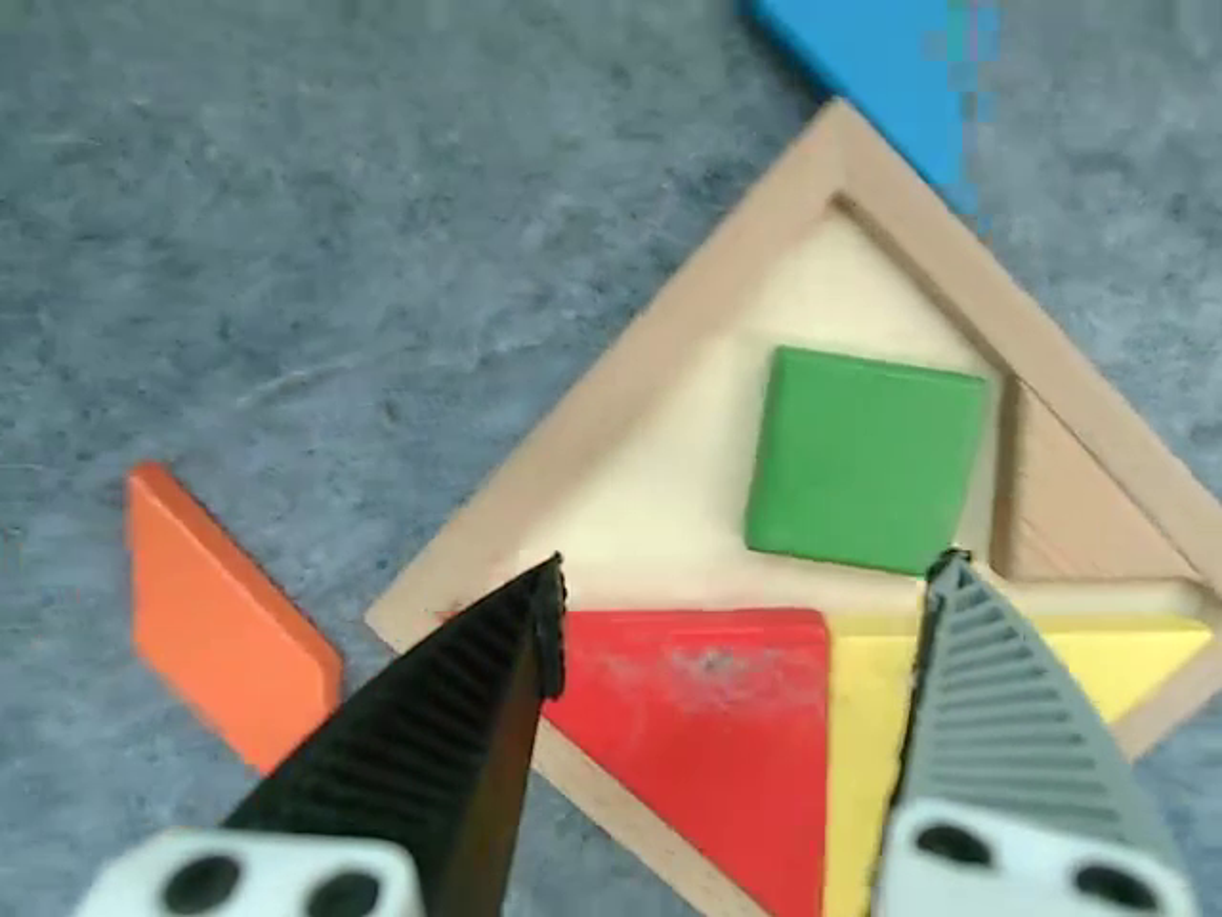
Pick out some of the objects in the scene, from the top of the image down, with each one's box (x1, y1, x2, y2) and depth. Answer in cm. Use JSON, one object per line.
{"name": "blue block", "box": [750, 0, 999, 214], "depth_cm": 13.8}
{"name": "wooden triangle block", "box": [367, 101, 1222, 915], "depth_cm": 15.7}
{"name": "green square block", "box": [745, 348, 989, 575], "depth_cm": 14.6}
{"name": "orange parallelogram block", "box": [128, 462, 342, 774], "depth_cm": 15.5}
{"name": "red triangle block", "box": [546, 609, 829, 917], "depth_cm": 15.8}
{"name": "yellow block", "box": [823, 615, 1211, 917], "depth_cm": 15.9}

